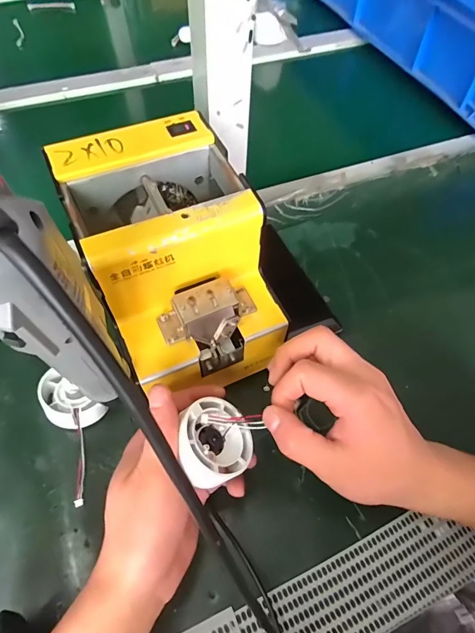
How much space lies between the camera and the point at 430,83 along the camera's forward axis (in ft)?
2.02

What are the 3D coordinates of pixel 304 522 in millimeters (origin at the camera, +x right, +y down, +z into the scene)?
(54, 164, 289)

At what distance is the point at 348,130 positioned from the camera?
0.91 metres

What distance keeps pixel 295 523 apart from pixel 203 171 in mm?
295

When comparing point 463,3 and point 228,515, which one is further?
point 463,3

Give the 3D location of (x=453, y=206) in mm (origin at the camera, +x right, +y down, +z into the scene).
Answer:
(275, -138, 491)

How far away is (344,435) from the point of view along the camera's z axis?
225mm

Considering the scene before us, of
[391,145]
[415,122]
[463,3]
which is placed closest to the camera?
[463,3]

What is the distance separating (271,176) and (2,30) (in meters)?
0.68

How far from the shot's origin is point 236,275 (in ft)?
1.01

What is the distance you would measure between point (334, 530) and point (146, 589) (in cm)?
15.3

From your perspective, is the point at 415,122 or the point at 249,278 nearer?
the point at 249,278

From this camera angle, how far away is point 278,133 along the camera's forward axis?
3.451 ft

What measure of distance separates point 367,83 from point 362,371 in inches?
30.00

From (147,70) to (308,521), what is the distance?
2.262 feet

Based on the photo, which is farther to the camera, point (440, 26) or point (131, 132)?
point (440, 26)

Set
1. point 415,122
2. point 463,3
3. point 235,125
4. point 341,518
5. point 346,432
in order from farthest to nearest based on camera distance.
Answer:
point 415,122, point 463,3, point 235,125, point 341,518, point 346,432

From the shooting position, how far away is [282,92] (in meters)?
0.97

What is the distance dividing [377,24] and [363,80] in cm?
11.4

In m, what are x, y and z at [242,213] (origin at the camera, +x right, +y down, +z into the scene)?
(0.004, -0.069, 0.266)

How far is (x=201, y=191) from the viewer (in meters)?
0.34

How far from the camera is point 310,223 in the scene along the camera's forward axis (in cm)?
46.5

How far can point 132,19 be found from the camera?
0.94 meters
